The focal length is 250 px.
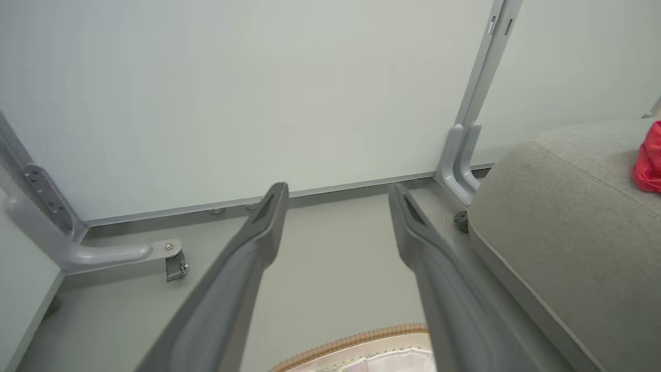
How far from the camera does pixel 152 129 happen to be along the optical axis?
0.483 meters

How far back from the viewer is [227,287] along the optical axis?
65 millimetres

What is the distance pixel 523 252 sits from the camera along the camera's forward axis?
438 mm

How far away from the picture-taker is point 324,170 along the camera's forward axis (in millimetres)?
662

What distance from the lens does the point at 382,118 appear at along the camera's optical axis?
622 mm

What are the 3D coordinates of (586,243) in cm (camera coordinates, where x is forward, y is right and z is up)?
(34.6, 36.7, -9.4)

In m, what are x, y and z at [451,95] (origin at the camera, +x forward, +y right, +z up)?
(0.642, 0.309, 0.212)

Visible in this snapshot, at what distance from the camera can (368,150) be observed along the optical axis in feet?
2.184

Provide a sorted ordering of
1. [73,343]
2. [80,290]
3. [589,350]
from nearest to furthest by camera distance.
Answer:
[589,350] < [73,343] < [80,290]

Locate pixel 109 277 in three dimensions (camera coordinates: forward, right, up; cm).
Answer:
(53.4, -49.0, -22.1)

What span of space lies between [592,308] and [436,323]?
1.530ft

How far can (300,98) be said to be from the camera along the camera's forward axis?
21.04 inches

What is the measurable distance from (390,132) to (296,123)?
0.247 meters

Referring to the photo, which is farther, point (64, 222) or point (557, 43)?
point (557, 43)

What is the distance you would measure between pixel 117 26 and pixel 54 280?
18.24 inches

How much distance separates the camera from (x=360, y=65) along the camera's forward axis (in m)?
0.530

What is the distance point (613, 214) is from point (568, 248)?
7.6cm

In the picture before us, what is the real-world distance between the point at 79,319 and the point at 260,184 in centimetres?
44.4

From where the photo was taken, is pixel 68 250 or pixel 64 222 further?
pixel 64 222

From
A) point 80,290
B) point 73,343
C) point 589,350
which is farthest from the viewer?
point 80,290

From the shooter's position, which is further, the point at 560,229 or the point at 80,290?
the point at 80,290

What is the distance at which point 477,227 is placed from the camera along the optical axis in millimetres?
539

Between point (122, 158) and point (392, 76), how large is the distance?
1.957 ft
